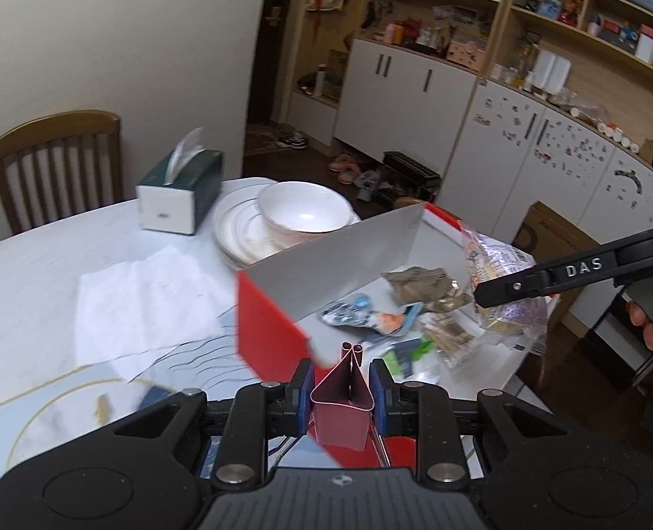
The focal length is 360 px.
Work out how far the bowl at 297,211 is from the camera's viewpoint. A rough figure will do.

18 inches

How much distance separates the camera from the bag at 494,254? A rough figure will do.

10 inches

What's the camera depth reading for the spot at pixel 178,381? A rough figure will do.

12 inches

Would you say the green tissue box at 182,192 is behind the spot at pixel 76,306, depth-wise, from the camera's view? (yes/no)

yes

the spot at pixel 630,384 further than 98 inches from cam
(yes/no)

no

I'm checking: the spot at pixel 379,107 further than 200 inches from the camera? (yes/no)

no

